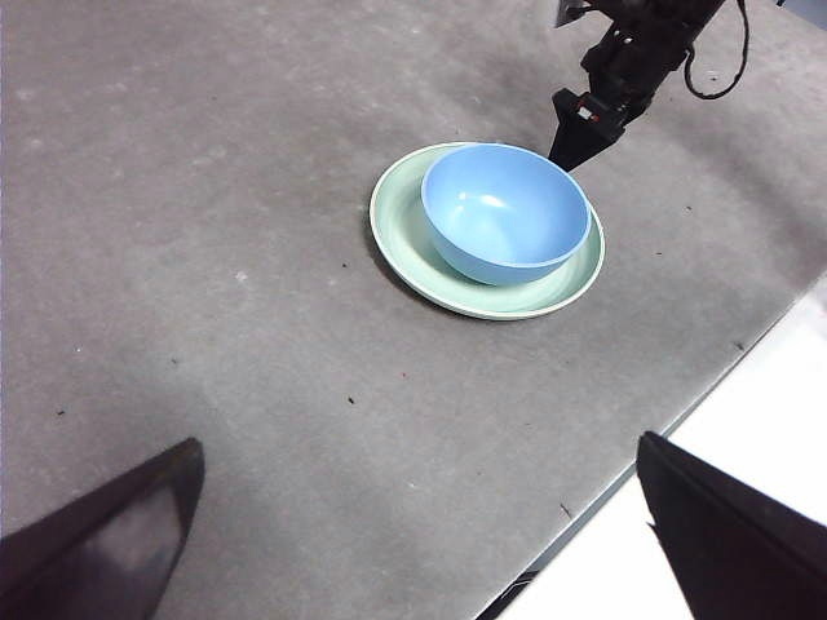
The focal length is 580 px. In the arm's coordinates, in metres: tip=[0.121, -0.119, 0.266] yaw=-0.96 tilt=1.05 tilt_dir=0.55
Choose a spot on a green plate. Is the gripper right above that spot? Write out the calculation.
Green plate: pixel (397, 212)
Where the gripper would land: below the picture
Offset right in the picture ≈ 0.000 m
Offset up in the picture ≈ 0.327 m
Picture right, in the arm's axes = (cos(yaw), sin(yaw)) = (cos(-0.96), sin(-0.96)) = (0.574, -0.819)
Picture up, in the arm's axes = (-sin(yaw), cos(yaw)) = (0.819, 0.574)
Move = offset right × picture right + offset up × picture up = 0.000 × (0.574, -0.819) + 0.327 × (0.819, 0.574) = (0.268, 0.188) m
New position = tip + move = (0.121, -0.119) + (0.268, 0.188) = (0.389, 0.069) m
Length of the move = √(0.268² + 0.188²) = 0.327 m
Lined up (within 0.02 m)? 0.327 ≥ 0.02, so no
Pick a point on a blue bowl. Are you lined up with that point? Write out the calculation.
Blue bowl: pixel (509, 216)
Where the gripper would land: below the picture
Offset right in the picture ≈ 0.098 m
Offset up in the picture ≈ 0.332 m
Picture right, in the arm's axes = (cos(yaw), sin(yaw)) = (cos(-0.96), sin(-0.96)) = (0.574, -0.819)
Picture up, in the arm's axes = (-sin(yaw), cos(yaw)) = (0.819, 0.574)
Move = offset right × picture right + offset up × picture up = 0.098 × (0.574, -0.819) + 0.332 × (0.819, 0.574) = (0.328, 0.110) m
New position = tip + move = (0.121, -0.119) + (0.328, 0.110) = (0.449, -0.009) m
Length of the move = √(0.328² + 0.110²) = 0.346 m
Lined up (within 0.02 m)? 0.346 ≥ 0.02, so no
